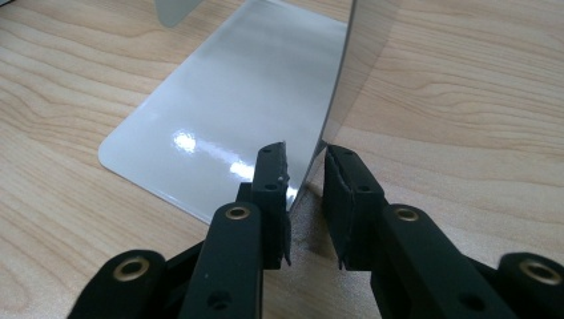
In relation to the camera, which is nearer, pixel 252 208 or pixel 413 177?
pixel 252 208

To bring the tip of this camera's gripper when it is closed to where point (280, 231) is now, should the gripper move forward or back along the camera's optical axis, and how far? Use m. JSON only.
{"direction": "back", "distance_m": 0.035}

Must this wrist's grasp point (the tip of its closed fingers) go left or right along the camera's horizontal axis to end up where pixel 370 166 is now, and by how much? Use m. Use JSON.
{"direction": "right", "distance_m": 0.029}

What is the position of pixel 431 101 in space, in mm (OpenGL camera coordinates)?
(74, 29, -141)

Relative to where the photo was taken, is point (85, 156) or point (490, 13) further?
point (490, 13)

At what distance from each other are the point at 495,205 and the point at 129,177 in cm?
14.6

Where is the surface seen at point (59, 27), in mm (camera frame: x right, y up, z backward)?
(-126, 76, -162)

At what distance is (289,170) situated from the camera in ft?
0.38

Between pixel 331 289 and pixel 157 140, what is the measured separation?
9.2cm

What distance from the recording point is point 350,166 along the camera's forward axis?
0.08 meters

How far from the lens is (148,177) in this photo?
0.12m

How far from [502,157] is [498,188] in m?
0.02

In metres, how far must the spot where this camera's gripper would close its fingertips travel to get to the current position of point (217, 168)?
0.04

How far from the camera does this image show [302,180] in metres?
0.10

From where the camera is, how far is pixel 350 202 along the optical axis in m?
0.07

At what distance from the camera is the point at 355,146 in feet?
0.41

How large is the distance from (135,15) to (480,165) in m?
0.20

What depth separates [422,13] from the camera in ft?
0.58

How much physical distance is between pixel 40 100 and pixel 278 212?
134mm

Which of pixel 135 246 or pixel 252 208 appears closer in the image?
pixel 252 208

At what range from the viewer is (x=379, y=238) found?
6.9 cm

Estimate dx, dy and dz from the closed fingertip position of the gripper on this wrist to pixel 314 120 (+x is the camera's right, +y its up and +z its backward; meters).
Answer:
(0.006, 0.027, -0.020)

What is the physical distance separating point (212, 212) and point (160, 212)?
2.0cm

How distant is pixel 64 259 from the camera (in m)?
0.10

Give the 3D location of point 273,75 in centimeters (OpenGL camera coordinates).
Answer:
(-0.4, 4.3, -14.6)

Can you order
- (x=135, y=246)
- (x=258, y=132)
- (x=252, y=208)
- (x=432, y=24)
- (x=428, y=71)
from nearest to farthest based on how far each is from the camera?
(x=252, y=208) → (x=135, y=246) → (x=258, y=132) → (x=428, y=71) → (x=432, y=24)

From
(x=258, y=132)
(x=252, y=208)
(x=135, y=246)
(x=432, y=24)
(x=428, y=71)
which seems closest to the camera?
(x=252, y=208)
